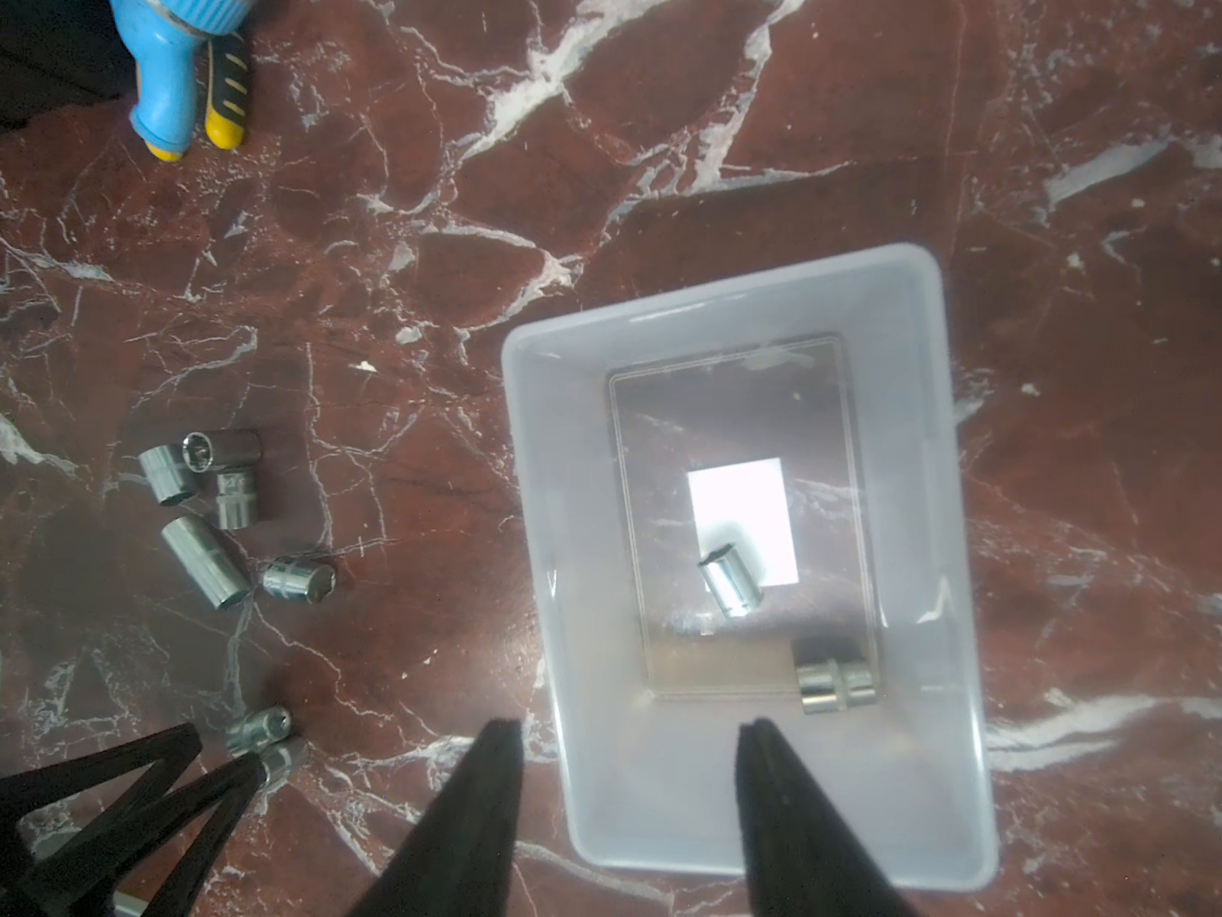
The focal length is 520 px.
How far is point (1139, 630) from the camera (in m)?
0.173
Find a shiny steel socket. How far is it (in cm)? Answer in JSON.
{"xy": [172, 482], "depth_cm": 25.5}
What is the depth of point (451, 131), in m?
0.219
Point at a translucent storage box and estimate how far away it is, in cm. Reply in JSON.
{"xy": [738, 412], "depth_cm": 19.8}
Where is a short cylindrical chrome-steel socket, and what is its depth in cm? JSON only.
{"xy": [188, 536], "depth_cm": 25.6}
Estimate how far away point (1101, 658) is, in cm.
17.7
